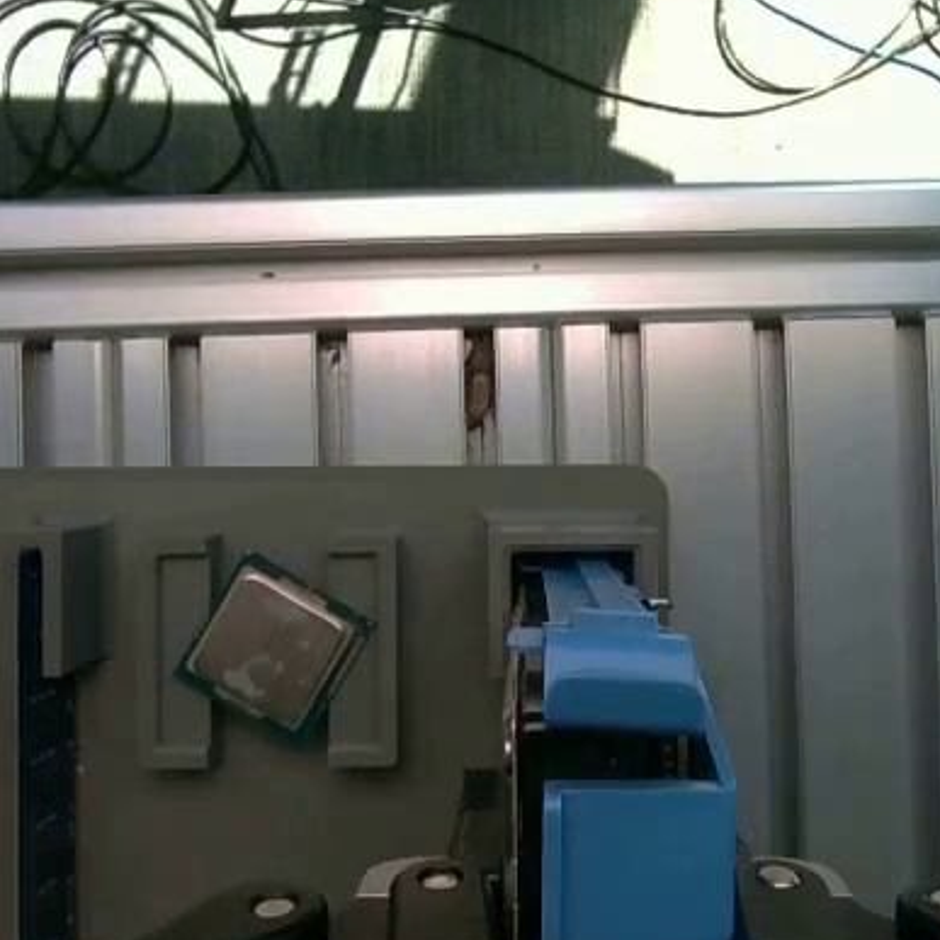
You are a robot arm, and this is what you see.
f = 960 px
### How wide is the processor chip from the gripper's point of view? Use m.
approx. 0.036 m

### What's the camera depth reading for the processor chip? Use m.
approx. 0.239 m

